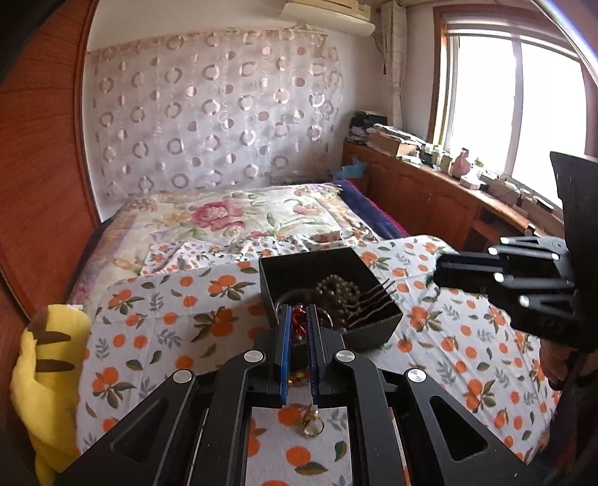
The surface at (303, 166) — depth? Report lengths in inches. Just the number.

82.9

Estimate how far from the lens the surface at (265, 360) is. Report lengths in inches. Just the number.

3.1

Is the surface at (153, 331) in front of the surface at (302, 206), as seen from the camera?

Yes

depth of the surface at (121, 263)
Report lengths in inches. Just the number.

25.3

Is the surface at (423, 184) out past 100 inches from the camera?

No

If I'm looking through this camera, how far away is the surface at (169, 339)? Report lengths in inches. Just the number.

9.1

